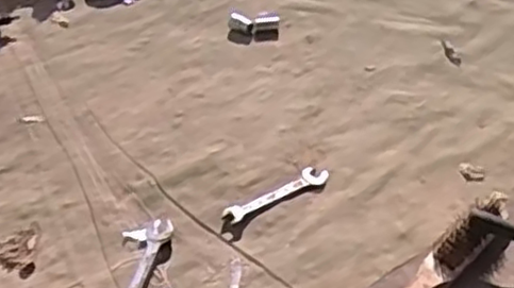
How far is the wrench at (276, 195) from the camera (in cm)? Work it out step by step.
Opposite edges: (221, 218), (328, 171)
Actual size across the line of sight ≈ 15.9 cm
Size in the image = √((328 − 221)² + (218 − 171)²) = 117 px
Focal length ≈ 740 px
Depth = focal length × actual size / size in the image = 740 × 15.9 / 117 = 100.6 cm
